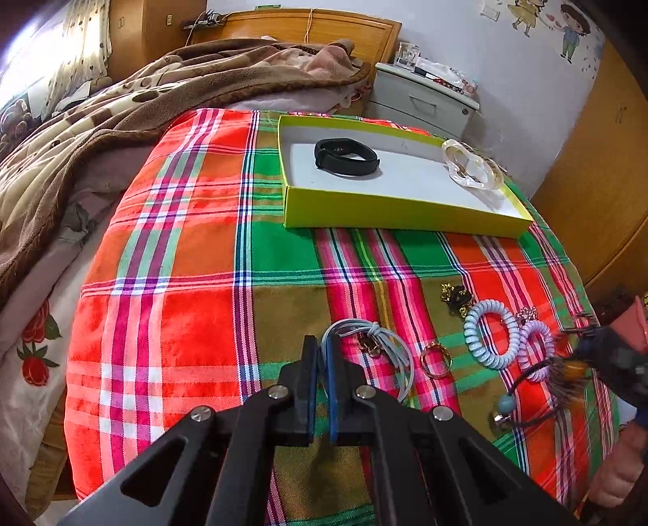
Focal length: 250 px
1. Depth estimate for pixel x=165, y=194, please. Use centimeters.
17.4 centimetres
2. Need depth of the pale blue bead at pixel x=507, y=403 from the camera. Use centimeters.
11.0 centimetres
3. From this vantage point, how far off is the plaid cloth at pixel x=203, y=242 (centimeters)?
15.1 centimetres
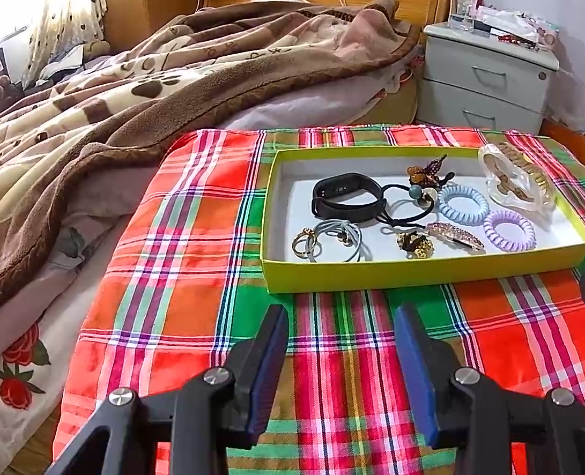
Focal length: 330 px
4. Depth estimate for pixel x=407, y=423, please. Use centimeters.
15.9 centimetres
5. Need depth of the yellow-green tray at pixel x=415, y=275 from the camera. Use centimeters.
21.5 centimetres
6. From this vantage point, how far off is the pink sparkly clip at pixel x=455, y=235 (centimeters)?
25.0 centimetres
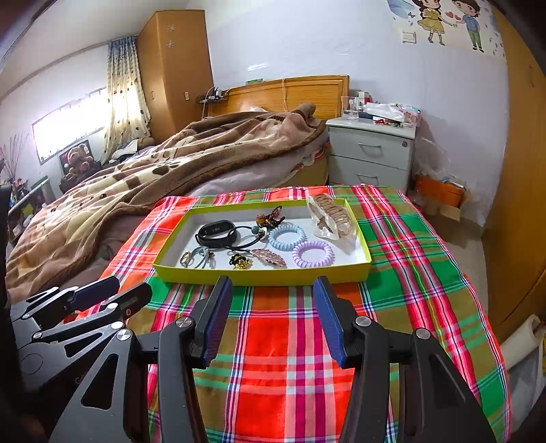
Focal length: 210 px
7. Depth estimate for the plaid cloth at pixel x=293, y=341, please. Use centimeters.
18.6 centimetres
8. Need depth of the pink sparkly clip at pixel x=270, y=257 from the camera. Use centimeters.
27.8 centimetres
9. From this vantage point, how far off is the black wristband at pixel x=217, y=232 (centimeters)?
34.2 centimetres
